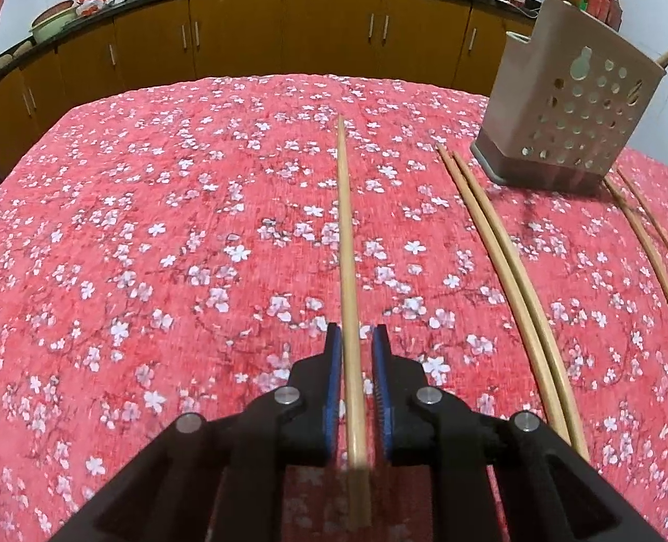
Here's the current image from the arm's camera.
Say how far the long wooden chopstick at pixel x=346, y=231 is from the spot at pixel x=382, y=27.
Roughly 49.0 in.

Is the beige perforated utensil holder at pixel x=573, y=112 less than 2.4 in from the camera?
no

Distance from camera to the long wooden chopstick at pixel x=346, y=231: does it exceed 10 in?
no

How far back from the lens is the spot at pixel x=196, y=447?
Close to 2.3 in.

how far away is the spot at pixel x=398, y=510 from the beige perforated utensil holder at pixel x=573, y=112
9.7 in

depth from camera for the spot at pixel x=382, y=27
I'd say 38.3 in.

